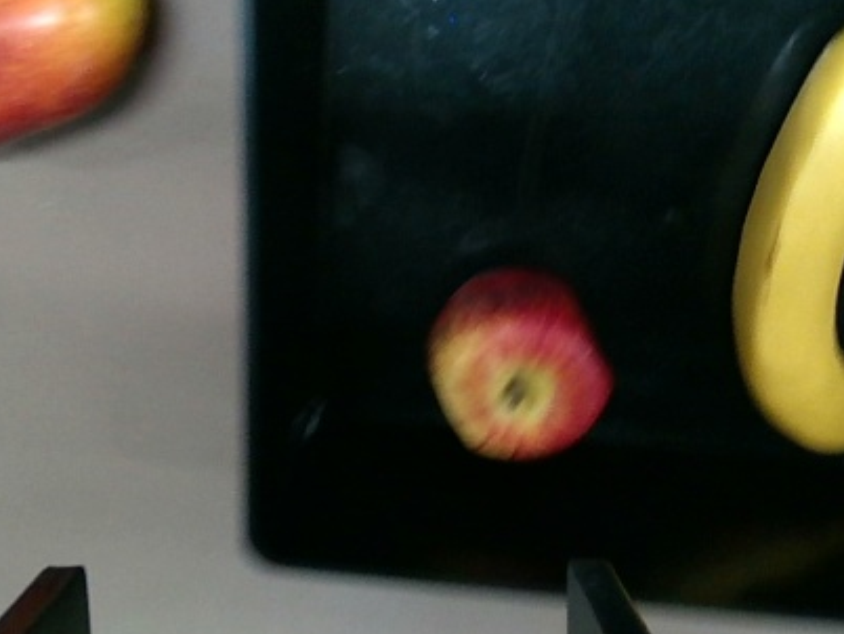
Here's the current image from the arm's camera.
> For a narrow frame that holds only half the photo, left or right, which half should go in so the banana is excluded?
left
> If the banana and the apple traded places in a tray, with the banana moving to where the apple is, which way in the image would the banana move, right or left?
left
